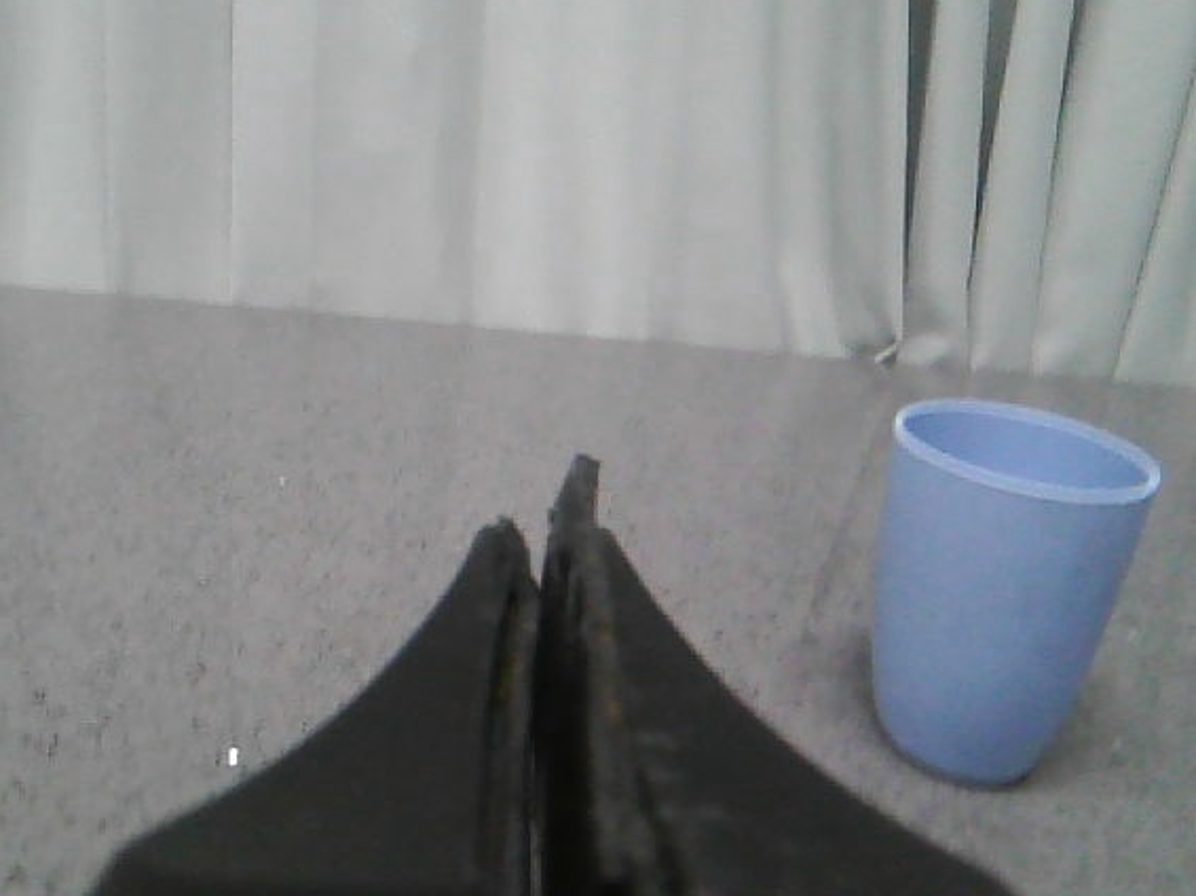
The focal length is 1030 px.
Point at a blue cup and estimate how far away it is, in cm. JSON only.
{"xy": [1015, 506], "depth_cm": 30.1}
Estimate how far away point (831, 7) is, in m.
0.746
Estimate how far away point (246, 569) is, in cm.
42.3
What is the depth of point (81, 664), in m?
0.353
